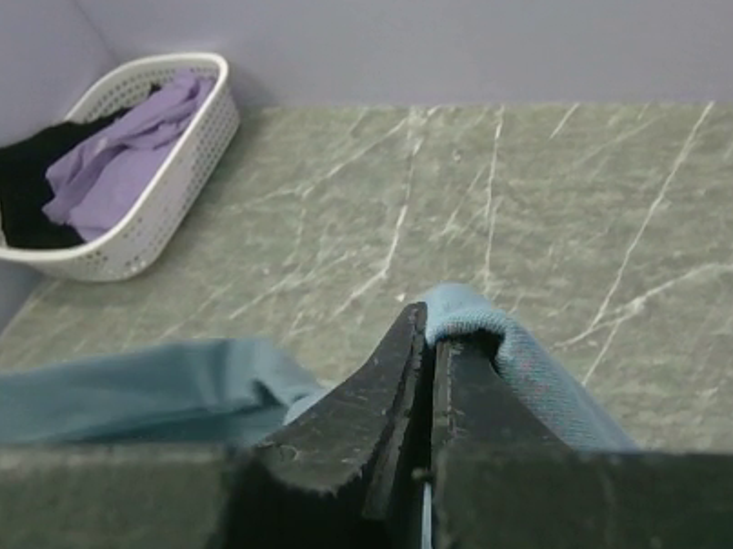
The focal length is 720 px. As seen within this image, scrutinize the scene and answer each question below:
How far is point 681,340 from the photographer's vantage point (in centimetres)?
58.5

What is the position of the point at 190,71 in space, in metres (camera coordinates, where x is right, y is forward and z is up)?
(-0.244, 1.021, 0.284)

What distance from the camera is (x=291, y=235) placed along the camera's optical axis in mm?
846

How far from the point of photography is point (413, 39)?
2.724ft

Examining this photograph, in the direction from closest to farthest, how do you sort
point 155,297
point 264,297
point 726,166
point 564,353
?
point 564,353 → point 726,166 → point 264,297 → point 155,297

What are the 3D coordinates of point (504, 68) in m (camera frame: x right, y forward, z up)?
(0.161, 0.812, 0.241)

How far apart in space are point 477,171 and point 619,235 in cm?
18.9

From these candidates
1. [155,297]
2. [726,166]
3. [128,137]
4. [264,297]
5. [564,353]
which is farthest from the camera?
[128,137]

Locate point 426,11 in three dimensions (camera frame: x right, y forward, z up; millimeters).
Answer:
(67, 790, 297)

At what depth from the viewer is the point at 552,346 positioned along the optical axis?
0.631 meters

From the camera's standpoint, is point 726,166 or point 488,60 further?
point 488,60

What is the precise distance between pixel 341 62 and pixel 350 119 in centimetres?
7.4

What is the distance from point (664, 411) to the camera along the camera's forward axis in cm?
55.7

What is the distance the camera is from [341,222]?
0.829 metres

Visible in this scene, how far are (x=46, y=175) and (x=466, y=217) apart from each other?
56.3 centimetres

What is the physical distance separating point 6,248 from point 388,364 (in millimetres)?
933

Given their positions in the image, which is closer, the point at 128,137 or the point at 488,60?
the point at 488,60

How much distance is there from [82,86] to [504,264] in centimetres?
69.0

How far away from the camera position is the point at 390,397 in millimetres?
96

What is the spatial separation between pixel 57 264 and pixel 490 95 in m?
0.541

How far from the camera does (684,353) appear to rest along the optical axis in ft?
1.895

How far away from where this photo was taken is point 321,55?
91.4 cm
